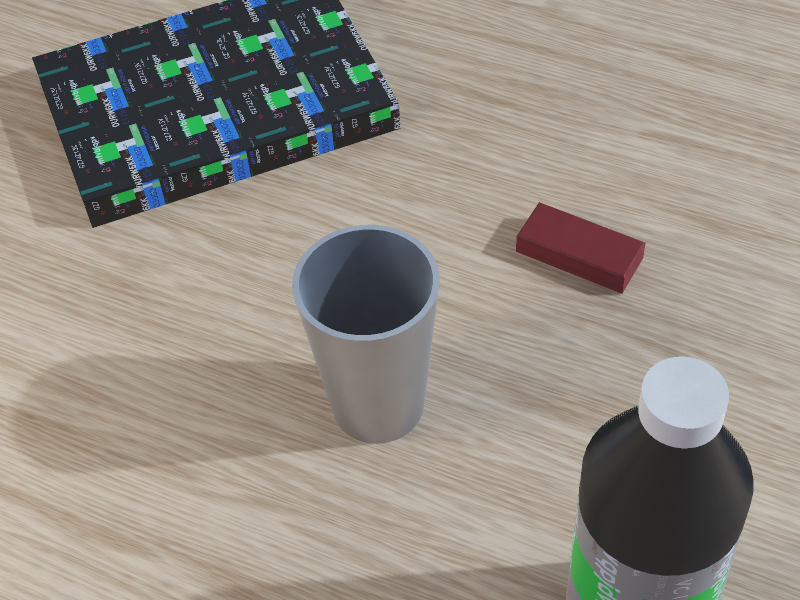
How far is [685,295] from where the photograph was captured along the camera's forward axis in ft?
2.446

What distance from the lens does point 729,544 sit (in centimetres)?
52.2

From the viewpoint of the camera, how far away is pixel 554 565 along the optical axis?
652mm

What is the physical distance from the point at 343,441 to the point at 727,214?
10.08 inches

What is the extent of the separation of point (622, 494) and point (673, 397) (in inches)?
1.89

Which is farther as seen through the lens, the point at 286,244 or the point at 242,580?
the point at 286,244

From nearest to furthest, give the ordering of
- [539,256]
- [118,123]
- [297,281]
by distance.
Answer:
[297,281]
[539,256]
[118,123]

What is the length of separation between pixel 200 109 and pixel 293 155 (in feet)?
0.203

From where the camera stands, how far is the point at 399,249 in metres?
0.653

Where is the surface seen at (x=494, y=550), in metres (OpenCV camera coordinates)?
(0.045, 0.119, 0.658)

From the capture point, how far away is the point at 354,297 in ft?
2.232

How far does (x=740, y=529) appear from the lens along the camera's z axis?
52.3 centimetres

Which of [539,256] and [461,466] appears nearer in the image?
[461,466]

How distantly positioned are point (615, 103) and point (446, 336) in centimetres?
20.0

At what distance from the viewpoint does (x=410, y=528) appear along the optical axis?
0.667m

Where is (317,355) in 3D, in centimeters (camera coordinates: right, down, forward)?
(-3.8, 2.6, 64.5)

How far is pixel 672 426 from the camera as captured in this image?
47.5cm

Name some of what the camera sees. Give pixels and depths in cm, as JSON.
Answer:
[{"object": "block", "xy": [580, 247], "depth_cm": 74.9}, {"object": "bottle", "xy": [662, 493], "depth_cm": 49.9}]
